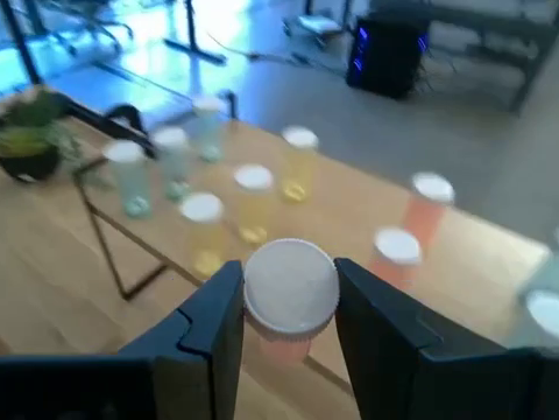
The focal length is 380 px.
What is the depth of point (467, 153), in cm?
224.6
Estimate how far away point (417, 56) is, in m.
2.566
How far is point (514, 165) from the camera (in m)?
2.162
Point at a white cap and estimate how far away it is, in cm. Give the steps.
Location: (288, 287)
Endpoints: (291, 238), (291, 337)
Size in the image = 337 - 238 = 99 px
Actual size ~ 2.6 cm
Distance from the camera = focal length * actual size / size in the image = 380 * 2.6 / 99 = 10.0 cm
